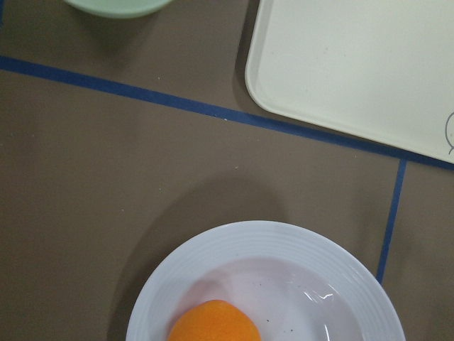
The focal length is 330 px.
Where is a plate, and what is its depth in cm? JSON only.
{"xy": [301, 288], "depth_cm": 32.1}
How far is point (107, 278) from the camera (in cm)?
28.6
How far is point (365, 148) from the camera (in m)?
0.346
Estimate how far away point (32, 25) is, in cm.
25.3
